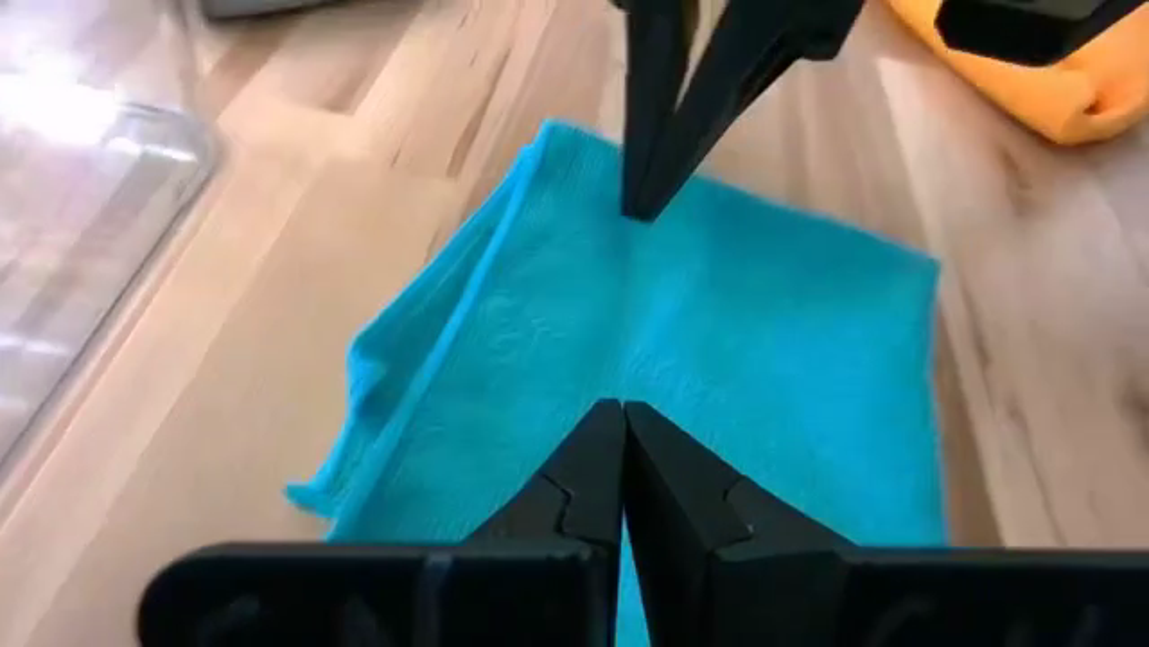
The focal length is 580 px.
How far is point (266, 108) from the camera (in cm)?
21.1
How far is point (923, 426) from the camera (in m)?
0.171
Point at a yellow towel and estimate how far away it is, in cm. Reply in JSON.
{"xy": [1079, 99], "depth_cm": 25.2}
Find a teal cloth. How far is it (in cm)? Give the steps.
Position in the image: (736, 313)
Edges: (364, 332), (931, 334)
Span in the image = sqrt((931 - 364)^2 + (334 - 332)^2) = 567 px
Actual span ≈ 17.8 cm
Depth = focal length * actual span / span in the image = 580 * 17.8 / 567 = 18.2 cm
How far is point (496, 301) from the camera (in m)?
0.174
